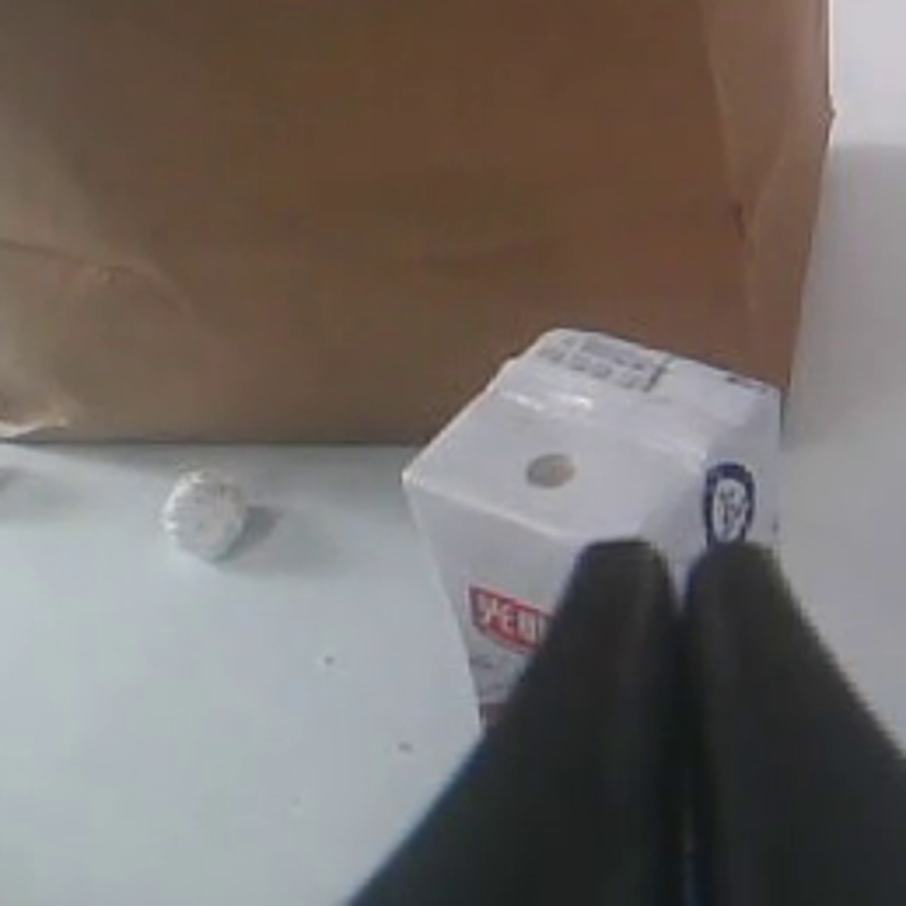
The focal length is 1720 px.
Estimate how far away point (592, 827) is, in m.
0.080
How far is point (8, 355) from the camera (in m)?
0.404
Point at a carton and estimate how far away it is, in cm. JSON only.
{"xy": [585, 505], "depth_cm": 25.8}
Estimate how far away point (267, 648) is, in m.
0.362
